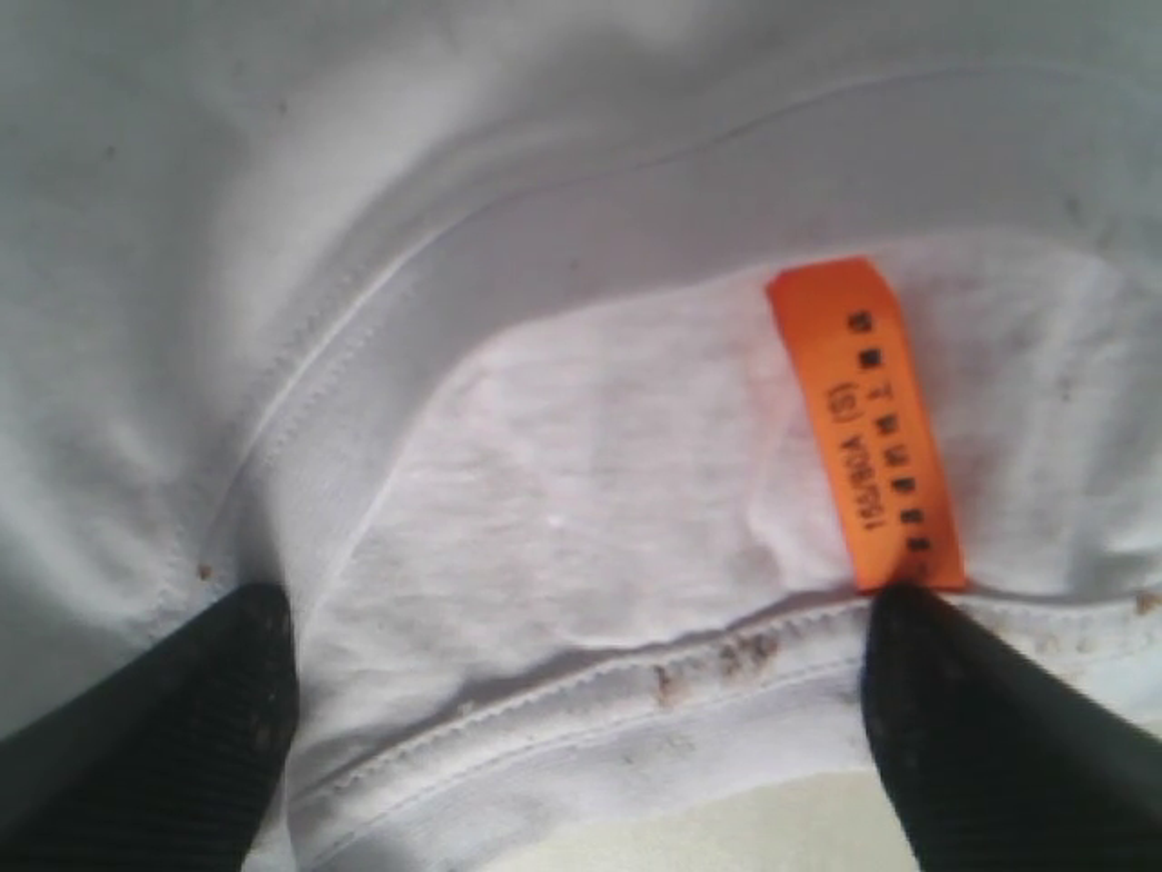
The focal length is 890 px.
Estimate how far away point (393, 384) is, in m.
0.105
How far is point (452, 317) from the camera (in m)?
0.103
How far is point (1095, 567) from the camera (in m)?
0.113
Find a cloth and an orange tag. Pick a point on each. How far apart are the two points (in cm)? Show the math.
Cloth: pixel (293, 218), depth ~ 10.6 cm
Orange tag: pixel (837, 309), depth ~ 10.2 cm
Offset in the image plane ~ 6.4 cm
Depth offset = 10.6 - 10.2 = 0.4 cm
Straight-line distance = sqrt(offset in the image plane**2 + depth offset**2) = sqrt(6.4**2 + 0.4**2) = 6.4 cm
